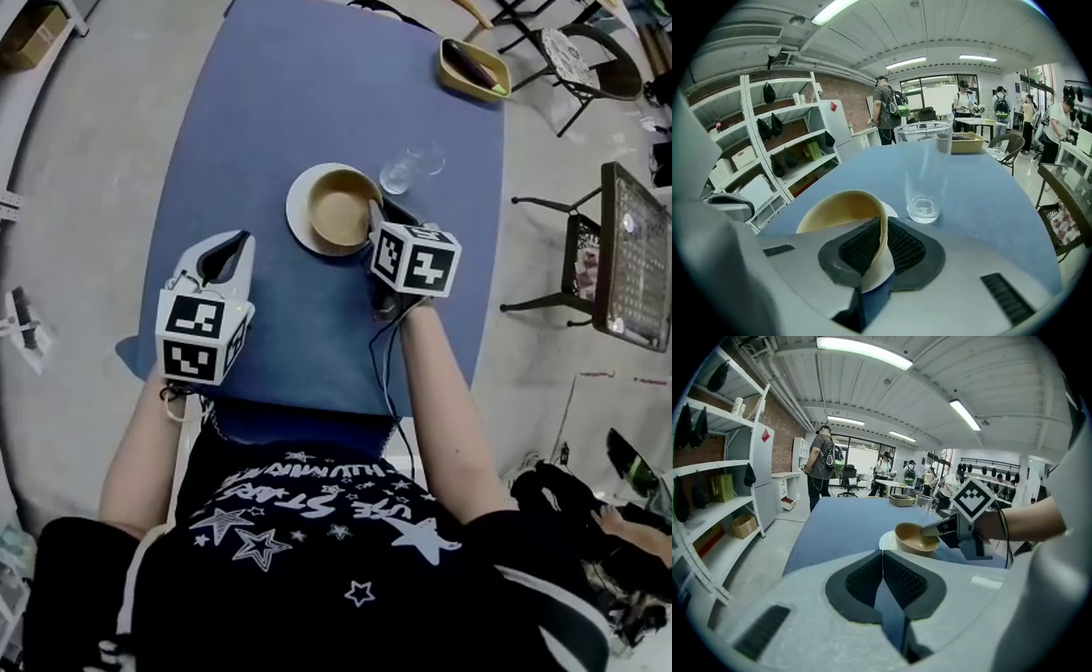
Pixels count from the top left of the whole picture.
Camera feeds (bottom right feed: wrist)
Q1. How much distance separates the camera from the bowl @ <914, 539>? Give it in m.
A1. 0.262m

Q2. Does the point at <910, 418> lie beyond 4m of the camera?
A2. no

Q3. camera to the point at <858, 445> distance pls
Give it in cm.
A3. 452.4cm

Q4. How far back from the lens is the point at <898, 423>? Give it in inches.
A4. 114.7in

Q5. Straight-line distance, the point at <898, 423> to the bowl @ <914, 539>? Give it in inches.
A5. 156.1in

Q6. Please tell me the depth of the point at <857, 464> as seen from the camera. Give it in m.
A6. 4.821m

